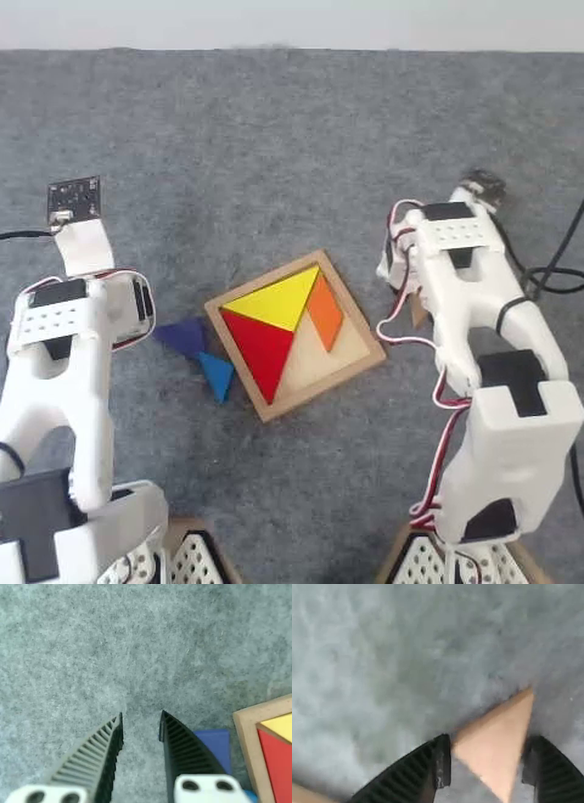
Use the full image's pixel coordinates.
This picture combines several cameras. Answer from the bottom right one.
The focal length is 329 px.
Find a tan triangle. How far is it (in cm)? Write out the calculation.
Position in the image: (497, 734)
Opposite edges: (458, 732), (522, 747)
Size in pixels = sqrt((522 - 458)^2 + (747 - 732)^2) = 66 px
Actual size ≈ 2.3 cm
Depth = focal length * actual size / size in pixels = 329 * 2.3 / 66 = 11.5 cm
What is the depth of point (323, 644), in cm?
11.3
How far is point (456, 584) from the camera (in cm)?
10.2
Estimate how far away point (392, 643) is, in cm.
11.1
